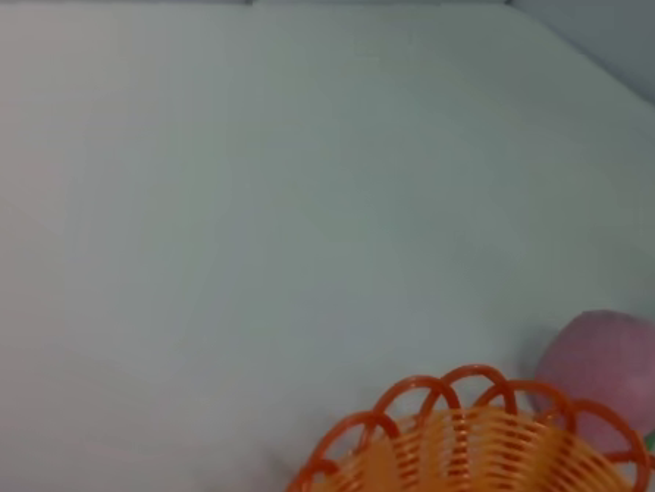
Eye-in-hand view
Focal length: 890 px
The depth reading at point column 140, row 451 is 10.7 inches.
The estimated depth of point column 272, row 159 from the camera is 17.1 inches.
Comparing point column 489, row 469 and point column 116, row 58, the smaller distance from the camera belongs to point column 489, row 469.
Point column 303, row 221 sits 16.0 inches from the camera.
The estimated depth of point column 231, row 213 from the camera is 15.2 inches.
